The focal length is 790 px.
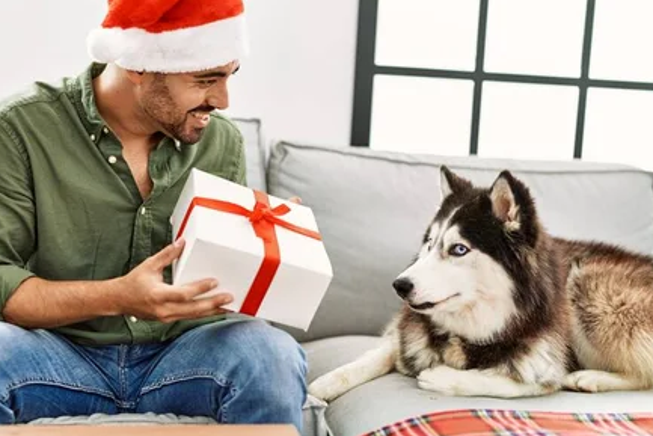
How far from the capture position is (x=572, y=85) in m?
2.69

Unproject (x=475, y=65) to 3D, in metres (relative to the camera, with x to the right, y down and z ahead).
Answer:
(0.48, -0.50, 2.62)

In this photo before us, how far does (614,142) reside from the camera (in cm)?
279

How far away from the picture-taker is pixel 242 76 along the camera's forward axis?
7.68 feet

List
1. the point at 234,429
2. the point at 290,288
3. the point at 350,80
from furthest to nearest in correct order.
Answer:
the point at 350,80 > the point at 290,288 > the point at 234,429

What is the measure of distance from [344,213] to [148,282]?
830mm

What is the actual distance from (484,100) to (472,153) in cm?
18

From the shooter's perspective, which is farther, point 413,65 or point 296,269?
point 413,65

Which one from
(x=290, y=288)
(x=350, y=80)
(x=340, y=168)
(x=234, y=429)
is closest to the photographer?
(x=234, y=429)

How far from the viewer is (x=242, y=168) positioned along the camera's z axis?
1694 millimetres

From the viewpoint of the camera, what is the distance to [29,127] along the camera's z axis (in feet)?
4.74

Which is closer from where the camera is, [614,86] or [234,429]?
[234,429]

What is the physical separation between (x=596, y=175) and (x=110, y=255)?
1.35 metres

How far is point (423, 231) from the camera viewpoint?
6.52 feet

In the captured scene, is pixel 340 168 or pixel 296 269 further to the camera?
pixel 340 168

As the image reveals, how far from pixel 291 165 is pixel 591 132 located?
123 cm

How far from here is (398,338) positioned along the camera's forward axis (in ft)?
5.47

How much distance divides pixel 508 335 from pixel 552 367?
0.34 feet

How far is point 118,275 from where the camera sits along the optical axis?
150cm

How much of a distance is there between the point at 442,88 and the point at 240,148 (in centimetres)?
112

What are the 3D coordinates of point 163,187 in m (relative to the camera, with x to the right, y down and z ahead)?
(-0.31, -0.06, 1.51)

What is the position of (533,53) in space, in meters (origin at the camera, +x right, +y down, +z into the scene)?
(0.68, -0.54, 2.67)

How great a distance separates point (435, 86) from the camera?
2634 mm
